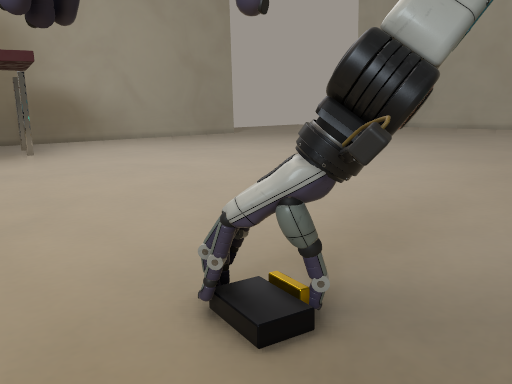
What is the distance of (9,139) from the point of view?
2.91 metres

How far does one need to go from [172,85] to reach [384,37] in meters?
3.23

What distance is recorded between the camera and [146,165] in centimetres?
164.9

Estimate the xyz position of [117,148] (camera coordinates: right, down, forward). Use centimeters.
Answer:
(-76.6, -24.1, 246.4)

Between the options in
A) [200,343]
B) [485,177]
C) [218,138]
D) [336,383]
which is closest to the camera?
[336,383]

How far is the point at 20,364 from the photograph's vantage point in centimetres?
35.6

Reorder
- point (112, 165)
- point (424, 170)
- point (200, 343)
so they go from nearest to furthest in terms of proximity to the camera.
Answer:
point (200, 343) < point (424, 170) < point (112, 165)

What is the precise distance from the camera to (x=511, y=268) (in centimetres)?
53.2

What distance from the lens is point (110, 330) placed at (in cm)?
40.7

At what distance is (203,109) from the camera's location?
3.59 metres

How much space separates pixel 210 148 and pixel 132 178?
99.4 cm

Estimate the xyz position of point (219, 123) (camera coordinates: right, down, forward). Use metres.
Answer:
(-0.301, -0.565, 3.677)

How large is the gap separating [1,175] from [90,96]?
5.863 feet

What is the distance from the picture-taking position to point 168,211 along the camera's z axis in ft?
2.90

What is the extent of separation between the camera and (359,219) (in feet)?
2.56

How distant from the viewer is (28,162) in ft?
6.12

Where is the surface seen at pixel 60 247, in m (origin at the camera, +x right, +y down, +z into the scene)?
(-0.292, 0.083, 0.665)

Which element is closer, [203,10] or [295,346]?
[295,346]

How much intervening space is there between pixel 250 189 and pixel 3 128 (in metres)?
3.00

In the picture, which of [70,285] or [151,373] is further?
[70,285]

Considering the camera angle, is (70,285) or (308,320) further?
(70,285)

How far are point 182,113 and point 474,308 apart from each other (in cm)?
325.0

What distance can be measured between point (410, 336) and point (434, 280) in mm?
140
